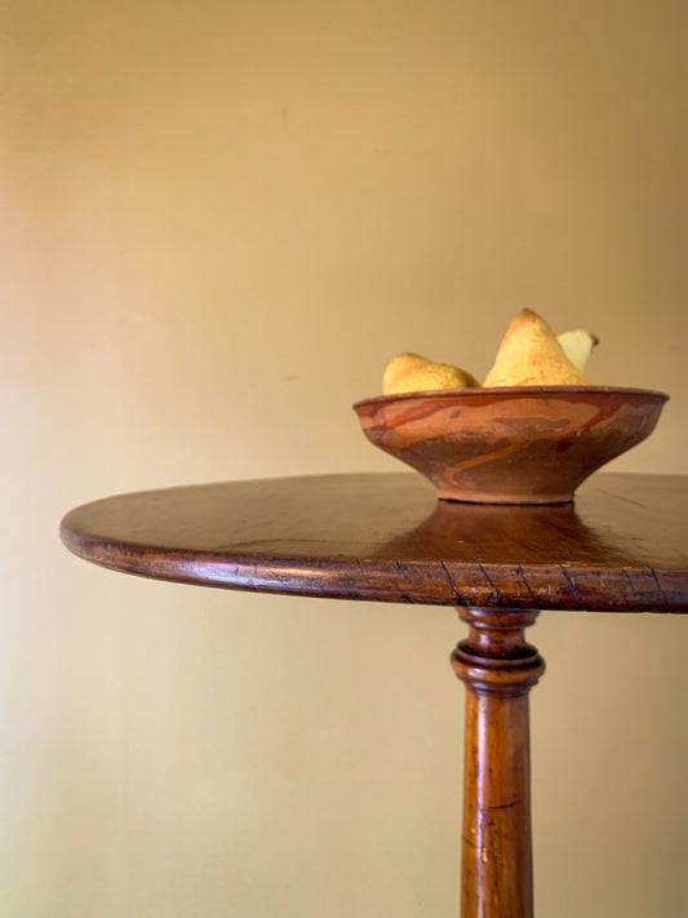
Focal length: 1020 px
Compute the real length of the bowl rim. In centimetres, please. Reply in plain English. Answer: It comes to about 22.8 centimetres.
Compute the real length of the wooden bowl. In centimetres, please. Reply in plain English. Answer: It comes to about 21.7 centimetres.
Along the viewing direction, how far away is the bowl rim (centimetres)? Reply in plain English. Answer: Close to 74.7 centimetres.
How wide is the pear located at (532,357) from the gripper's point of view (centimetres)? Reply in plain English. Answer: Probably around 7.4 centimetres.
